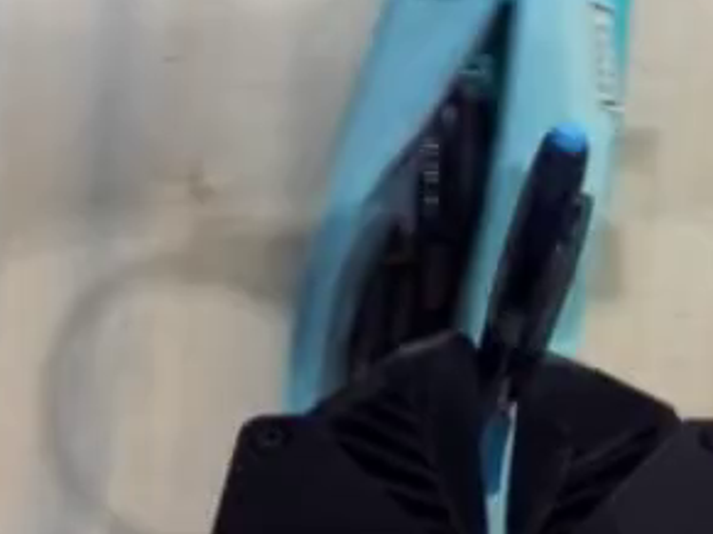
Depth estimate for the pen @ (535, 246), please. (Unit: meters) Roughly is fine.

Maybe 0.18 m.

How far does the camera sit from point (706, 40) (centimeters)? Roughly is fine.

It's about 33 cm away.

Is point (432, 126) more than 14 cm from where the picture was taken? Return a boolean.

true

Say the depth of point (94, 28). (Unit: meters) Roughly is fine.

It's about 0.33 m away.

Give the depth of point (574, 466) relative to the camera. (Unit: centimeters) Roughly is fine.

Estimated at 15 cm.

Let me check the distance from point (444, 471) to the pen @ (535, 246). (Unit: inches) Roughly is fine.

Estimated: 2 in.

